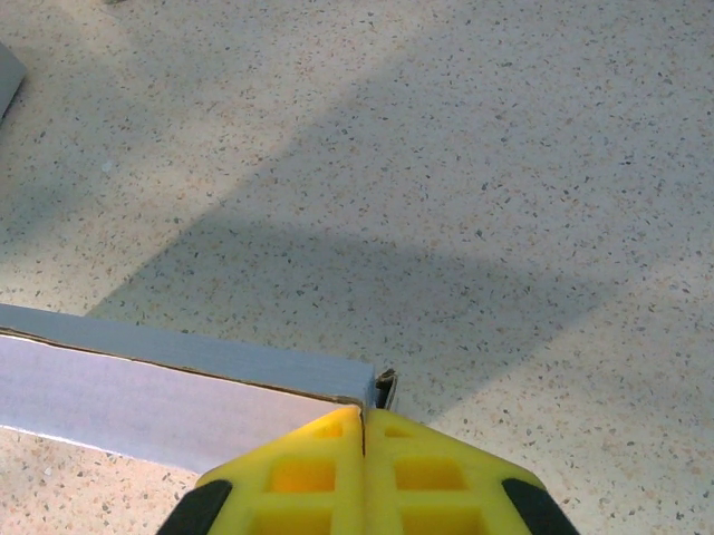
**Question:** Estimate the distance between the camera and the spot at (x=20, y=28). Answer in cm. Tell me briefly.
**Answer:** Maybe 36 centimeters.

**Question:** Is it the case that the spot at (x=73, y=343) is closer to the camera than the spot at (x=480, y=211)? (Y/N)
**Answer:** Y

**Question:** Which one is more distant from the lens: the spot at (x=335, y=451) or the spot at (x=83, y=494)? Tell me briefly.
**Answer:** It's the spot at (x=83, y=494).

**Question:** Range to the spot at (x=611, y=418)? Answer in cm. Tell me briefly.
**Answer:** Approximately 22 centimeters.

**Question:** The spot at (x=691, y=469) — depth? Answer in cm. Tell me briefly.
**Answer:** The camera is 21 centimeters from the spot at (x=691, y=469).

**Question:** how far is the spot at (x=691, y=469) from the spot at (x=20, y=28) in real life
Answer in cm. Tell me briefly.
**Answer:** ~55 centimeters

